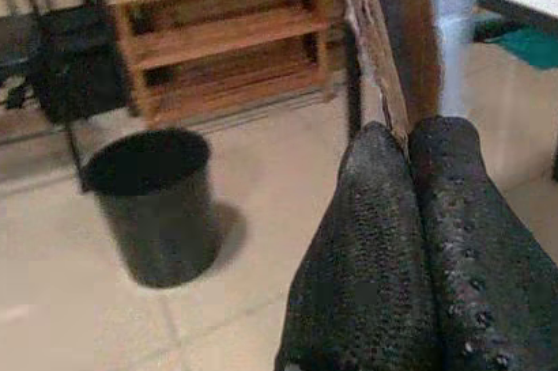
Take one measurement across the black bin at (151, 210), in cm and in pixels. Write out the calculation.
Physical span ≈ 18.6 cm
Edges: (111, 230), (209, 183)
Span in the image = √((209 - 111)² + (230 - 183)²) = 109 px
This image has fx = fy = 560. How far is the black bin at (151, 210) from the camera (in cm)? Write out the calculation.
Distance from the camera = focal length · physical span / span in the image = 560 · 18.6 / 109 = 95.6 cm
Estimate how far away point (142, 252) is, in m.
0.990
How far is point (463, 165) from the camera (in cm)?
8.2
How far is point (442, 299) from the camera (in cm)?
5.8
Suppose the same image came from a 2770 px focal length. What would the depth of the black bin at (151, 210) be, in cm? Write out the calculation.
Distance from the camera = focal length · physical span / span in the image = 2770 · 18.6 / 109 = 472.7 cm
